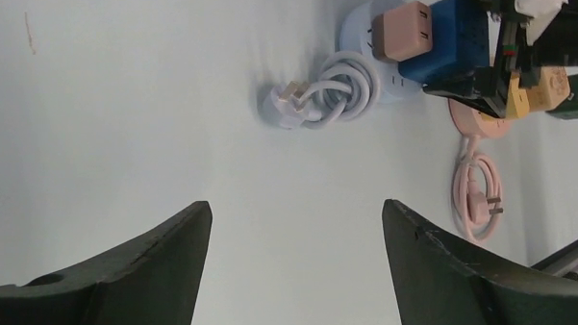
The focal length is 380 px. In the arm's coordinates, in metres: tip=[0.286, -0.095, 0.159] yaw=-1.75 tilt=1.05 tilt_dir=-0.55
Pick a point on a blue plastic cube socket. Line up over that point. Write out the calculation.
Blue plastic cube socket: pixel (460, 51)
Going straight down, the gripper lands at: (187, 196)
Offset right in the picture ≈ 0.203 m
Offset up in the picture ≈ 0.119 m
Picture right, in the arm's axes = (cos(yaw), sin(yaw)) = (cos(-1.75), sin(-1.75)) = (-0.178, -0.984)
Picture up, in the arm's axes = (-sin(yaw), cos(yaw)) = (0.984, -0.178)
Move = offset right × picture right + offset up × picture up = 0.203 × (-0.178, -0.984) + 0.119 × (0.984, -0.178) = (0.081, -0.221) m
New position = tip + move = (0.286, -0.095) + (0.081, -0.221) = (0.367, -0.316) m
Length of the move = √(0.081² + (-0.221)²) = 0.235 m
Lined up before moving (within 0.02 m)? 0.235 ≥ 0.02, so no
